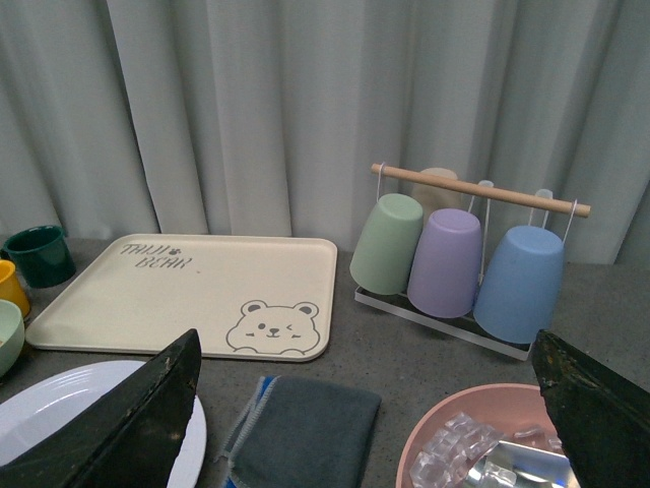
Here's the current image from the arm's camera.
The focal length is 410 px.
Locate a pink bowl with one point.

(447,402)

